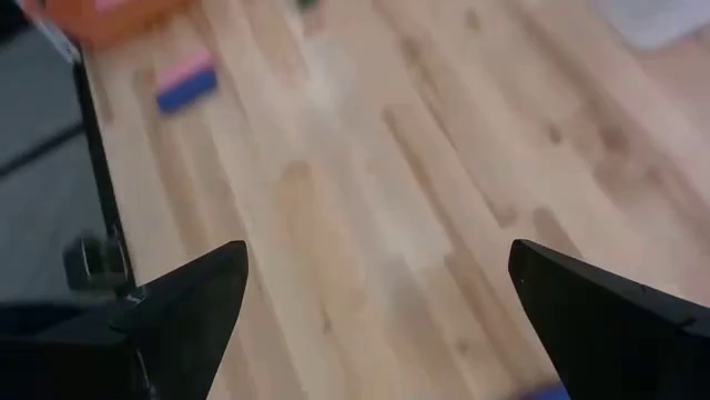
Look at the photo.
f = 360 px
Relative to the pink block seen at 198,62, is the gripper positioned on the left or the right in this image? right
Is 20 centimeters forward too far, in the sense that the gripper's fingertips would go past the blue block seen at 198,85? nope
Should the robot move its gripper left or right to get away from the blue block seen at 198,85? right
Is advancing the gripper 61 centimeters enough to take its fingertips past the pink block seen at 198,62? yep
